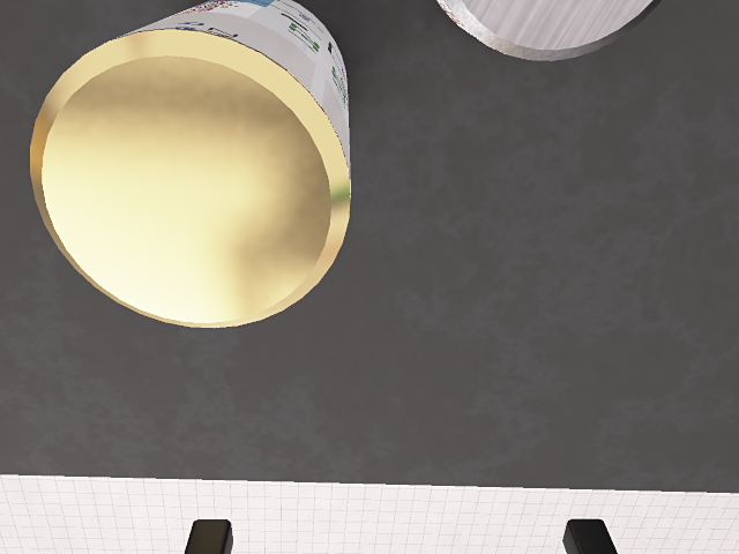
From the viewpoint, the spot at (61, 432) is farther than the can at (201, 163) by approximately 7.5 inches.
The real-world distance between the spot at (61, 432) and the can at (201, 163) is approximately 9.8 inches.
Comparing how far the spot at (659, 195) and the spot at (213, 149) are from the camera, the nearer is the spot at (213, 149).
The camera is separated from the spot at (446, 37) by 8.9 inches.
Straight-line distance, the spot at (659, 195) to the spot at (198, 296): 8.2 inches.
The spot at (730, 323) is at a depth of 11.5 inches.
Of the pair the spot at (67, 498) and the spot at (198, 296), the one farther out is the spot at (67, 498).
